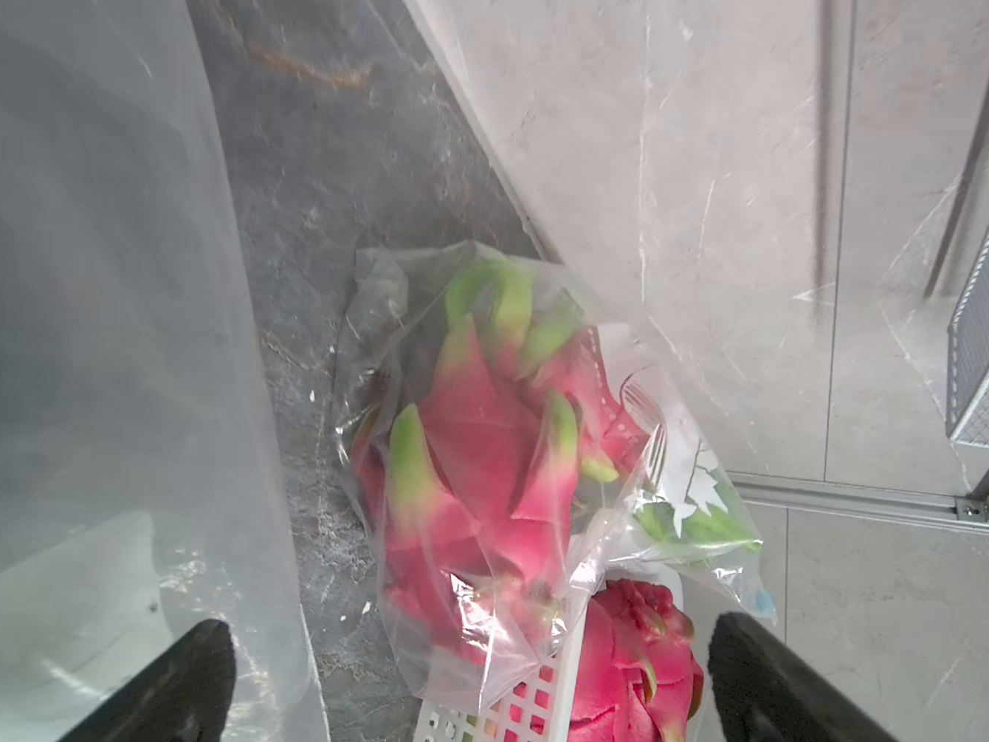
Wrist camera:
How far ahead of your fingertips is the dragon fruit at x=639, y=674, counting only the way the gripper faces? Along the tool axis, the dragon fruit at x=639, y=674 sits beyond the tool tip by 13.1 cm.
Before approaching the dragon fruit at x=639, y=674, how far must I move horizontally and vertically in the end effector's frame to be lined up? Aligning the claw with the dragon fruit at x=639, y=674 in gripper coordinates takes 10.3 cm right and 20.7 cm down.
